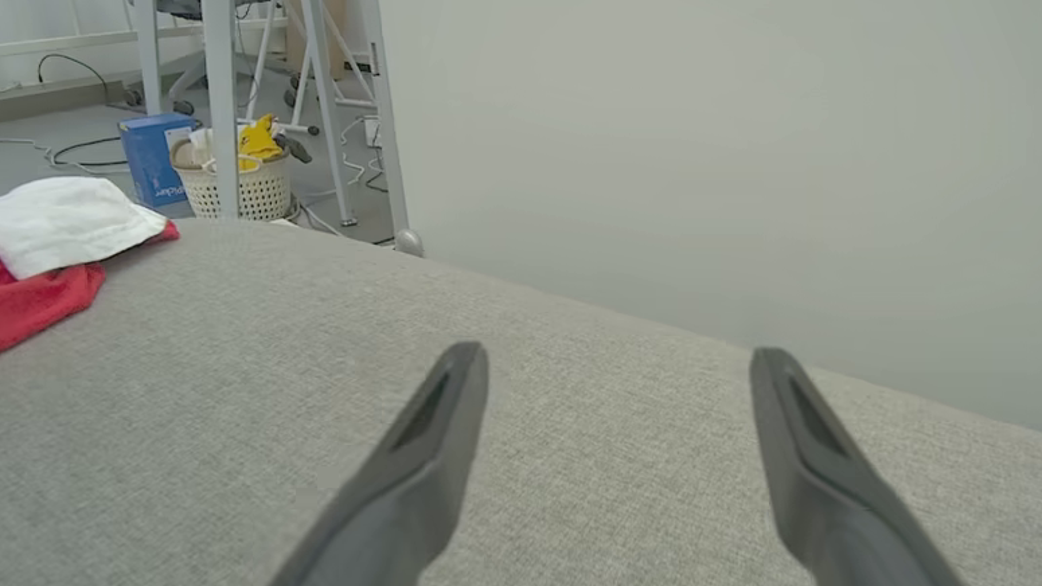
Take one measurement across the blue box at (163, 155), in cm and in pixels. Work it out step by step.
True size ≈ 20.9 cm
Opposite edges: (154, 114), (174, 201)
Apparent size = √((174 − 154)² + (201 − 114)²) = 89 px
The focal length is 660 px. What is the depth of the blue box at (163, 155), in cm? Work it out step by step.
Distance from the camera = focal length × true size ÷ apparent size = 660 × 20.9 ÷ 89 = 155.0 cm
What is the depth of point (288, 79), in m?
2.662
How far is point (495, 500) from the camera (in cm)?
23.0
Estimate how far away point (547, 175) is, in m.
0.645
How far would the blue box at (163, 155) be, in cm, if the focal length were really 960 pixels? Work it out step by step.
Distance from the camera = focal length × true size ÷ apparent size = 960 × 20.9 ÷ 89 = 225.4 cm
